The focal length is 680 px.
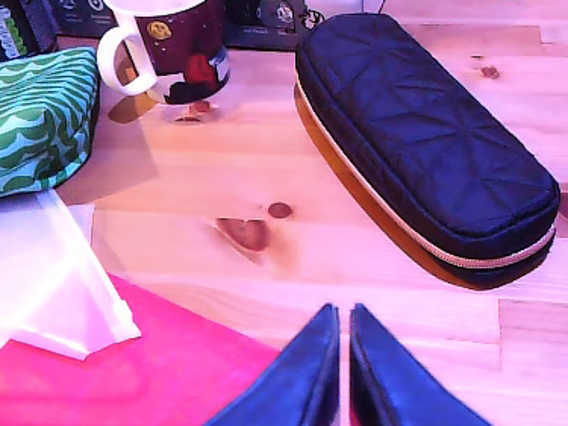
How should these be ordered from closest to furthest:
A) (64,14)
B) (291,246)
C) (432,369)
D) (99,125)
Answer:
(432,369) < (291,246) < (99,125) < (64,14)

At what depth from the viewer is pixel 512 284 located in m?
0.37

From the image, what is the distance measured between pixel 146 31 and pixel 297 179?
14.6 centimetres

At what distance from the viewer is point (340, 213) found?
421 millimetres

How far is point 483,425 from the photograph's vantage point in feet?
0.28

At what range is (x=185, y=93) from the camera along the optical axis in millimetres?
514

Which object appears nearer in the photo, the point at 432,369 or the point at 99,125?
the point at 432,369

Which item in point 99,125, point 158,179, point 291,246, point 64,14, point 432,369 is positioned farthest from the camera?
point 64,14

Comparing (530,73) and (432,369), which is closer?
(432,369)

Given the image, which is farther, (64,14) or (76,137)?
(64,14)

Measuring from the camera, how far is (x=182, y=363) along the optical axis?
1.168ft

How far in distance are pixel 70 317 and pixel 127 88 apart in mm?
181

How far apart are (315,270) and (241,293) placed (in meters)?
0.04

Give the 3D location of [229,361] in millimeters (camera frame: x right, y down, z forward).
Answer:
(-27, 75, 353)

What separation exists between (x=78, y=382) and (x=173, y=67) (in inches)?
9.19

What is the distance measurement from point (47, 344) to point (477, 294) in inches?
9.02

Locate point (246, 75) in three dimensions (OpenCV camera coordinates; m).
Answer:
(-0.030, -0.109, 0.539)

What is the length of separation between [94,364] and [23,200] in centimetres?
14.4

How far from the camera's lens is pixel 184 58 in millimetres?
490

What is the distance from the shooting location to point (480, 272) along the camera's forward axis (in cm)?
36.4

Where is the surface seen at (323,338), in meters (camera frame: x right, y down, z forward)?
(0.007, 0.021, 0.114)

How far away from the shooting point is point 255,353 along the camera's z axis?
35.4cm

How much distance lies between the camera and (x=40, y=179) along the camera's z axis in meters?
0.46
